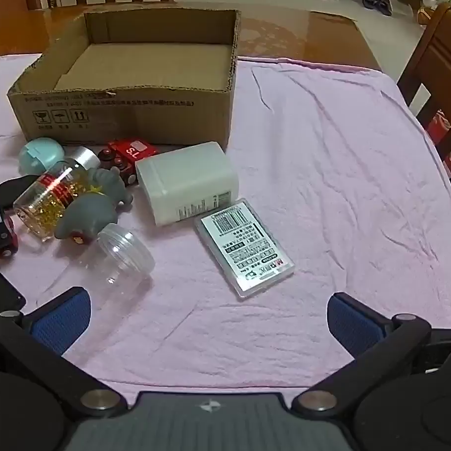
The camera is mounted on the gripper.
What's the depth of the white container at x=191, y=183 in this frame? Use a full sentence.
Measured from the camera, the white container at x=191, y=183 is 323 mm away.
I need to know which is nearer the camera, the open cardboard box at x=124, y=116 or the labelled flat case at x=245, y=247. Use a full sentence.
In this photo, of the open cardboard box at x=124, y=116 and the labelled flat case at x=245, y=247, the one closer to the camera is the labelled flat case.
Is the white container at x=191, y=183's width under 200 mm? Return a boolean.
true
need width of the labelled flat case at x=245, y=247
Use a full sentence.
The true width of the labelled flat case at x=245, y=247 is 53 mm.
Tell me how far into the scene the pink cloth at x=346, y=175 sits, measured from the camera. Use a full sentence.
The pink cloth at x=346, y=175 appears at a camera distance of 381 mm.
